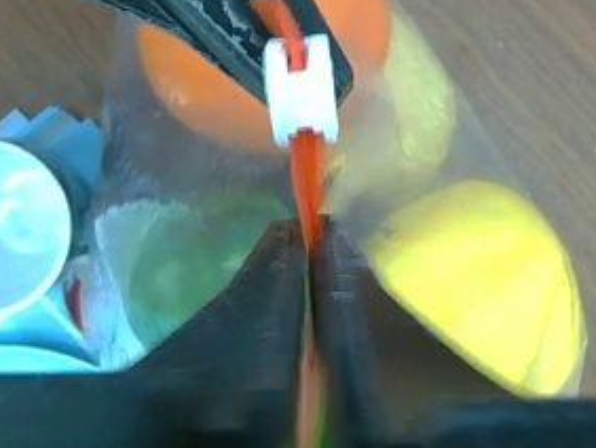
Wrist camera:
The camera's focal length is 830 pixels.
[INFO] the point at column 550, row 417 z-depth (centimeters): 3
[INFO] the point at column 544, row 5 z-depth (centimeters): 41
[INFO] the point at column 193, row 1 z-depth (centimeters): 12
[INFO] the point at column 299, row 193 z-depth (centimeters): 13
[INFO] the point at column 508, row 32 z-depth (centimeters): 41
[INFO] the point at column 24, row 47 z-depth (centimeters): 40
